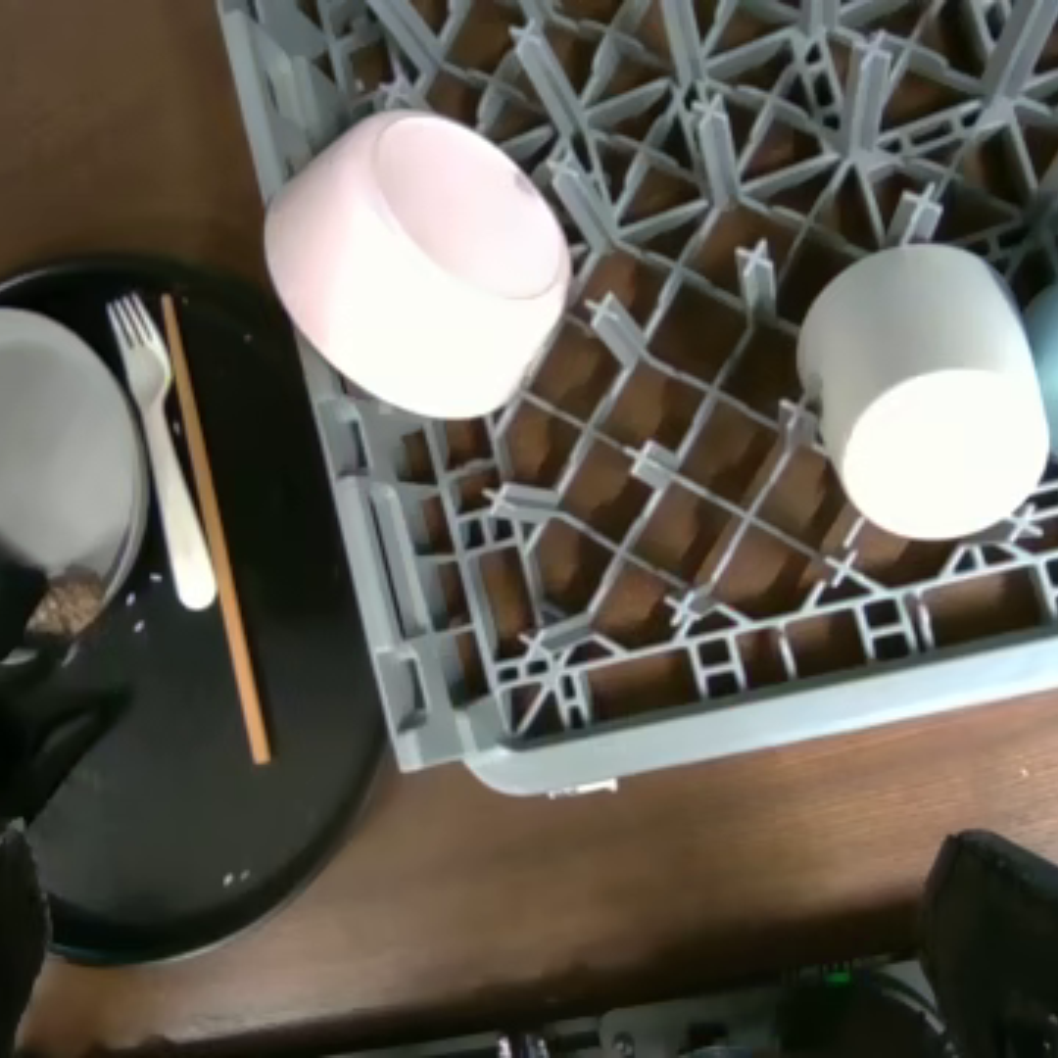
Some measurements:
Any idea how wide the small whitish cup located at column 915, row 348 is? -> 2.5 inches
